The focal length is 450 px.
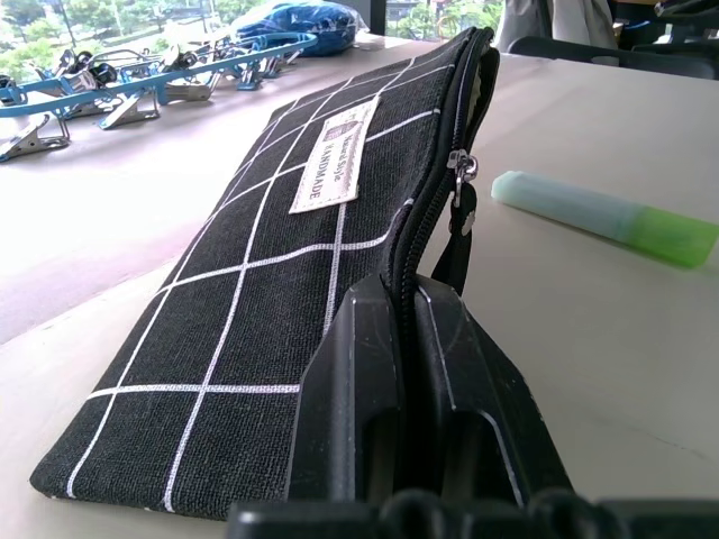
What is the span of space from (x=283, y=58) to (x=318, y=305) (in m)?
0.494

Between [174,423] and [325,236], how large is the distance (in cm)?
6.6

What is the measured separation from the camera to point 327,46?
575 millimetres

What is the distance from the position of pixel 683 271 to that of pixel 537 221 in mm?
71

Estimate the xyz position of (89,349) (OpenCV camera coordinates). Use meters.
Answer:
(-0.111, 0.033, 0.181)

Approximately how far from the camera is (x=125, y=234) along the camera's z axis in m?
0.253

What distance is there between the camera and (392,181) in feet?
0.416

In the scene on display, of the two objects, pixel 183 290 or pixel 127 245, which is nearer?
pixel 183 290

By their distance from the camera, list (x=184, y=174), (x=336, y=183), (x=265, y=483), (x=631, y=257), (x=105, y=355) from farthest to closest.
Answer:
(x=184, y=174) > (x=631, y=257) > (x=105, y=355) > (x=336, y=183) > (x=265, y=483)

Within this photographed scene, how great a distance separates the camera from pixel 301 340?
4.43 inches

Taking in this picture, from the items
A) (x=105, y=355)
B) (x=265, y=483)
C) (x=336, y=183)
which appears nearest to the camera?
(x=265, y=483)

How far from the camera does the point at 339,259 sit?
0.122 m

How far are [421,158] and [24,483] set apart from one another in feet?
0.503

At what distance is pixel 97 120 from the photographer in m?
0.405

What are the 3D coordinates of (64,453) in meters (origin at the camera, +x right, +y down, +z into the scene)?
(-0.092, 0.057, 0.136)

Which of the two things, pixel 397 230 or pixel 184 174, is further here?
pixel 184 174

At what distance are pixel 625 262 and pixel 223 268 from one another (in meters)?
0.184

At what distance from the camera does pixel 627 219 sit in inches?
8.63

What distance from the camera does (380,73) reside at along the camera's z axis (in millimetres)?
189

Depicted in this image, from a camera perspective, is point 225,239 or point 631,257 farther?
point 631,257

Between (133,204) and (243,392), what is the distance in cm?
21.4

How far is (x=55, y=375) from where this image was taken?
170 millimetres

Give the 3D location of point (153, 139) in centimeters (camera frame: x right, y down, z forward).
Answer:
(-17.3, -11.0, 37.0)
